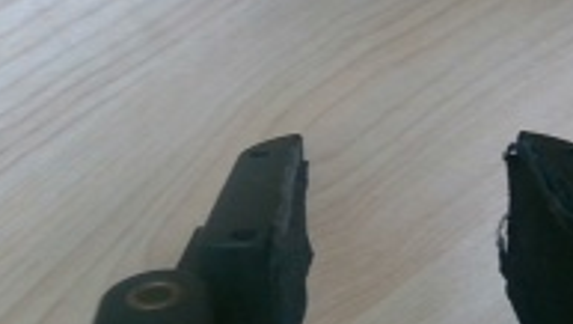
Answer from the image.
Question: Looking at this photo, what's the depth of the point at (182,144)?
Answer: Its depth is about 0.189 m.

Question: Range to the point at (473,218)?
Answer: About 0.182 m from the camera.

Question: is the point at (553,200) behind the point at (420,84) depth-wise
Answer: no

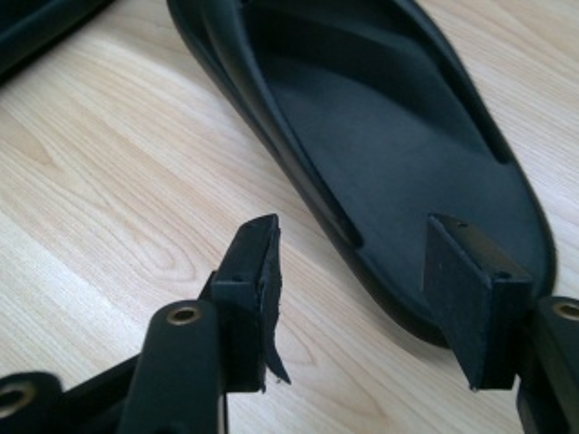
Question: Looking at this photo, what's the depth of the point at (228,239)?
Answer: Its depth is about 0.216 m.

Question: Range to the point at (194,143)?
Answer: About 0.237 m from the camera.

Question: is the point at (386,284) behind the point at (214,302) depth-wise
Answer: yes

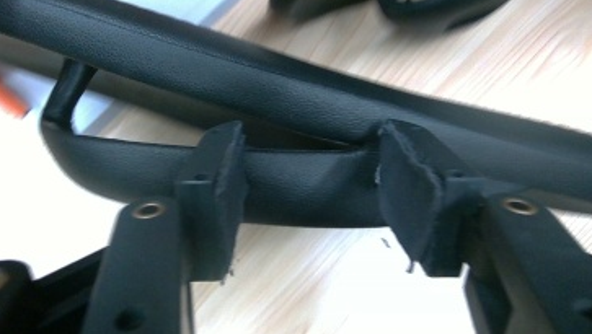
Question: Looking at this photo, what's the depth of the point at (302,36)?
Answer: Its depth is about 0.224 m.

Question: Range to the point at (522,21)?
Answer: About 0.234 m from the camera.

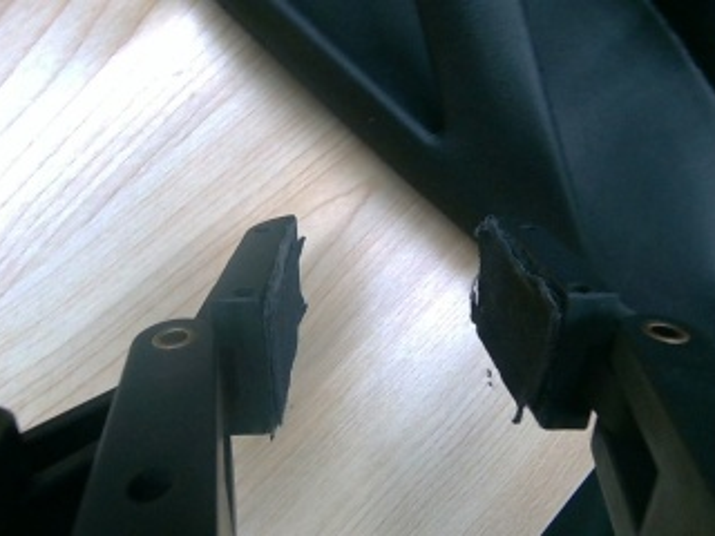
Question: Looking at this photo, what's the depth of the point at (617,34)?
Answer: Its depth is about 0.162 m.

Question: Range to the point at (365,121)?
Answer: About 0.143 m from the camera.

